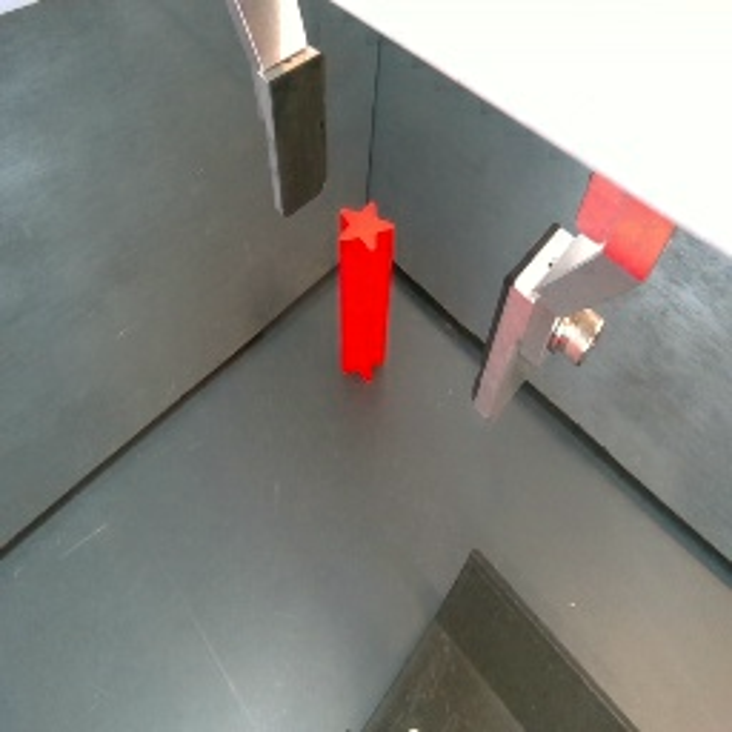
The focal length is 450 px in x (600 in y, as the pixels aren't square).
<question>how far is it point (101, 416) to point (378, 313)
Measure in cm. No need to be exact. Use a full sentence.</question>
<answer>The direct distance between point (101, 416) and point (378, 313) works out to 20 centimeters.</answer>
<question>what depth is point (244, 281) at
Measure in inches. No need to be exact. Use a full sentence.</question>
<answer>In this image, the depth of point (244, 281) is roughly 14 inches.</answer>
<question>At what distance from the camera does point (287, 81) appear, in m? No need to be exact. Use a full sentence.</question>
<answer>The camera sees point (287, 81) at a depth of 0.12 meters.</answer>
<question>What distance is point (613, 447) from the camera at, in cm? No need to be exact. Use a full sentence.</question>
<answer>From the viewpoint of this photo, point (613, 447) is 31 centimeters away.</answer>
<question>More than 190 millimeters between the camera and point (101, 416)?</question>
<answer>yes</answer>
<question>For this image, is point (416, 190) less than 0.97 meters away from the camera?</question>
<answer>yes</answer>
